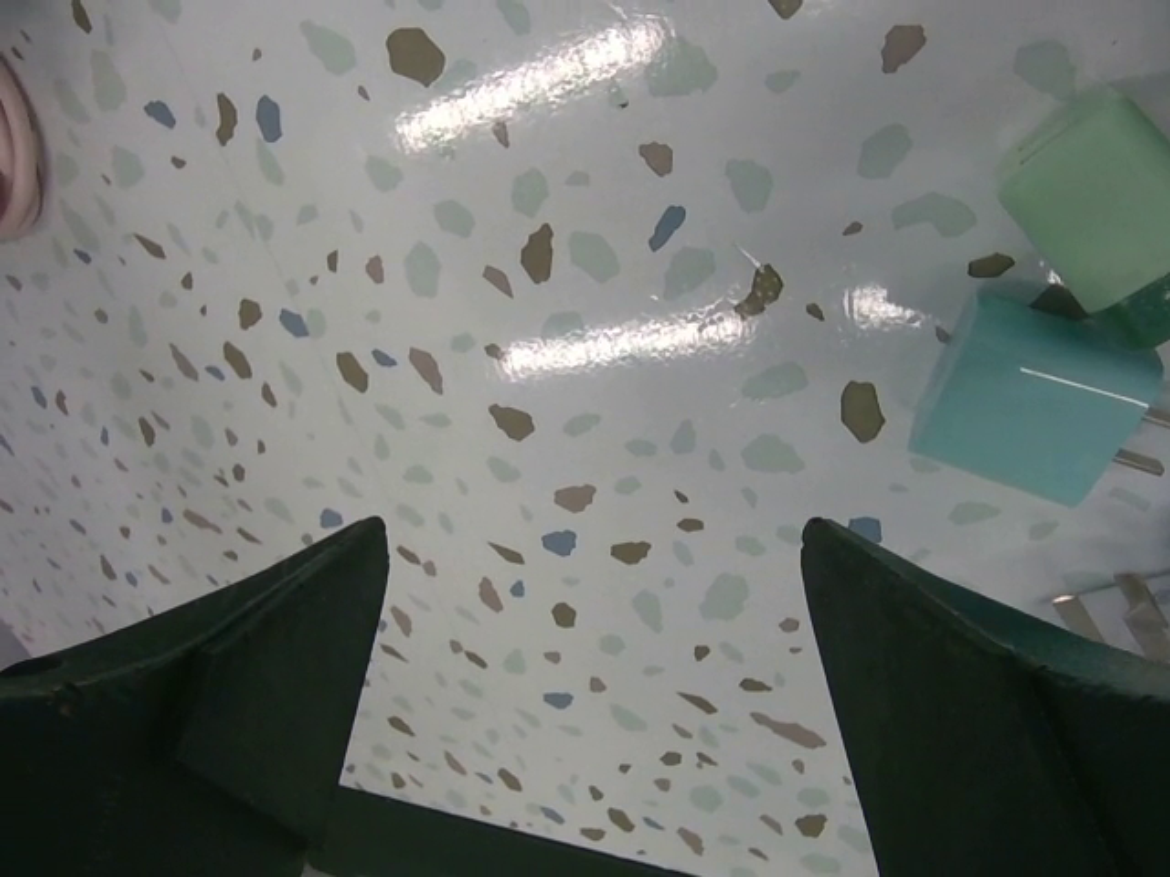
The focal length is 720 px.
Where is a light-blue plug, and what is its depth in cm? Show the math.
Position in the image: (1033, 401)
Edge pixels: (1008, 485), (1067, 320)
Size in the image = √((1067 - 1008)² + (485 - 320)²) = 175 px
Real size ≈ 4.2 cm
Distance = focal length × real size / size in the image = 720 × 4.2 / 175 = 17.3 cm
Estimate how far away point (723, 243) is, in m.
0.209
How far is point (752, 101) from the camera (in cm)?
18.7
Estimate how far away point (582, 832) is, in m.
0.414
